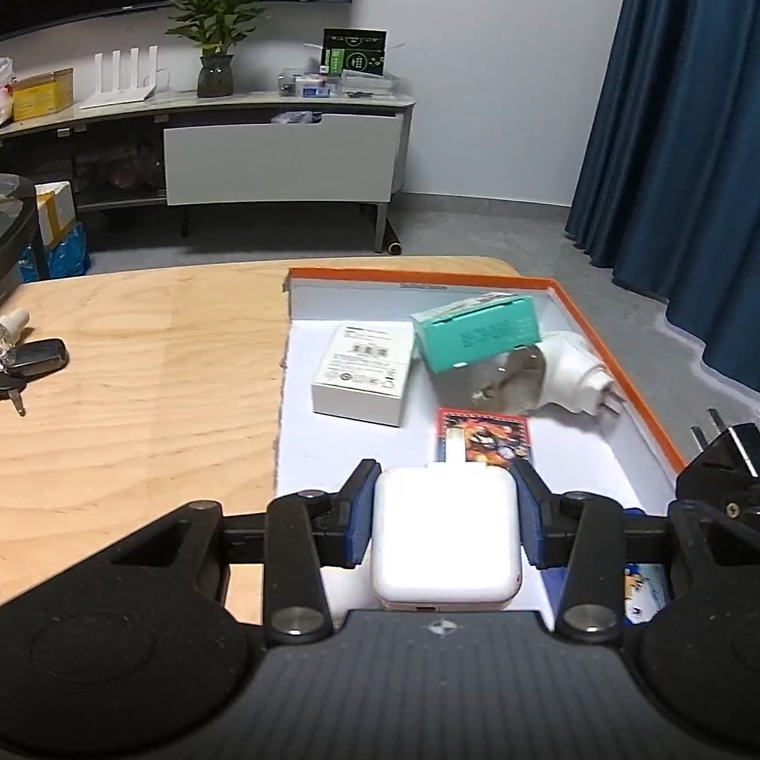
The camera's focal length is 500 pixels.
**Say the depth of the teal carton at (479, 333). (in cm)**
29.5 centimeters

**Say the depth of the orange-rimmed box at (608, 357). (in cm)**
34.4 centimeters

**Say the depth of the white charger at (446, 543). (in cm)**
11.6 centimeters

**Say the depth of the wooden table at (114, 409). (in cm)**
28.7 centimeters

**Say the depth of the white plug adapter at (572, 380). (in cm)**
32.2 centimeters

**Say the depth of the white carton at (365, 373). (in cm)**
31.7 centimeters

